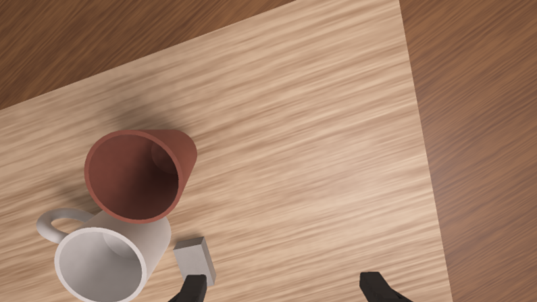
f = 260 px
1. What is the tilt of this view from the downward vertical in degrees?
12 degrees
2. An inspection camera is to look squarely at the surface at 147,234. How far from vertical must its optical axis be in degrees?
90 degrees
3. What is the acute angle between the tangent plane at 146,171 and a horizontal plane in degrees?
83 degrees
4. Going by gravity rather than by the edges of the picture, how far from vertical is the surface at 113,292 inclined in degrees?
0 degrees
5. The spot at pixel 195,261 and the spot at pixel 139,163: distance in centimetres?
11 centimetres
